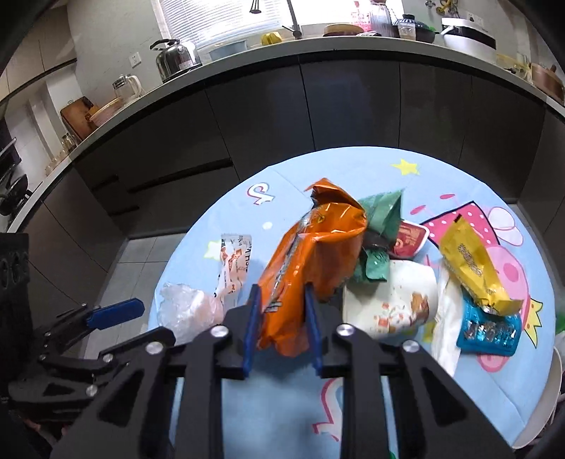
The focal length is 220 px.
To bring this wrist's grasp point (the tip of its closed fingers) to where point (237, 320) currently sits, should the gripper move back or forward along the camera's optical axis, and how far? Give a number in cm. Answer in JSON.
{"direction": "back", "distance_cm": 4.3}

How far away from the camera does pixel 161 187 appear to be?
945 millimetres

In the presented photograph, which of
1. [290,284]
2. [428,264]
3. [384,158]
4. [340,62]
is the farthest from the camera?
[340,62]

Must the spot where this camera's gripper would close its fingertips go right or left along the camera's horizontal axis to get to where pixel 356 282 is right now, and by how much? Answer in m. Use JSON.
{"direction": "right", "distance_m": 0.054}

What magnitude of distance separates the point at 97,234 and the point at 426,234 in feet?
5.325

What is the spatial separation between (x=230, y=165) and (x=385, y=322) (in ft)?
2.778

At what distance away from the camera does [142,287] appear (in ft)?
3.334

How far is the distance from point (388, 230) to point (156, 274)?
48.22 inches

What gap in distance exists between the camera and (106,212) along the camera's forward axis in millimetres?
1111

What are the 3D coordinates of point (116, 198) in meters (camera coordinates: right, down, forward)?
(-1.009, -0.222, 1.011)

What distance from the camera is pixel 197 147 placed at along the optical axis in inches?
30.71

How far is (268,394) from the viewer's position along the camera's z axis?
0.150 meters

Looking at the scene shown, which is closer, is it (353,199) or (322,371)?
(322,371)

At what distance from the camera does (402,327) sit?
0.438 ft

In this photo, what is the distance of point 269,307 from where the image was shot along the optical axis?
109mm

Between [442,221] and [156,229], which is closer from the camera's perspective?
[442,221]

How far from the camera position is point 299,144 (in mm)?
761

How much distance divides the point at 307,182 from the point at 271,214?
82mm

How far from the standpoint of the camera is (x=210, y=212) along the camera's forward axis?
334 mm

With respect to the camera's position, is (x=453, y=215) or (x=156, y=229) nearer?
(x=453, y=215)

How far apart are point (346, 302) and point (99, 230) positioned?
1561 mm

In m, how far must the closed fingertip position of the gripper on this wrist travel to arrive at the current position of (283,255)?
0.025

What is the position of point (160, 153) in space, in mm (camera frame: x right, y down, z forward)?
(-543, -358, 799)

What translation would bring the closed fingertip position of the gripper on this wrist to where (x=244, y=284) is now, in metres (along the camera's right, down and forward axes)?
(-0.044, 0.018, 0.104)

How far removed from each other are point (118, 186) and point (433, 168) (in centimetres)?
136.8

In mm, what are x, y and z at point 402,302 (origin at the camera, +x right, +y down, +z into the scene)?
(90, 51, 141)

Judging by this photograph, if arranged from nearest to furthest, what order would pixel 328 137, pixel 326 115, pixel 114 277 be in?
pixel 326 115
pixel 328 137
pixel 114 277
